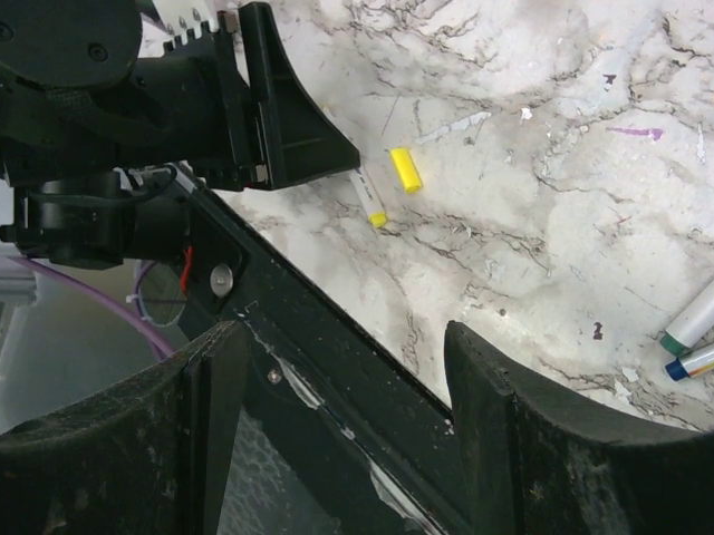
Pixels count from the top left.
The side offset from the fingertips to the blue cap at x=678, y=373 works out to 15.8cm right.
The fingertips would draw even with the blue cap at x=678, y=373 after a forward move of 2.9cm.
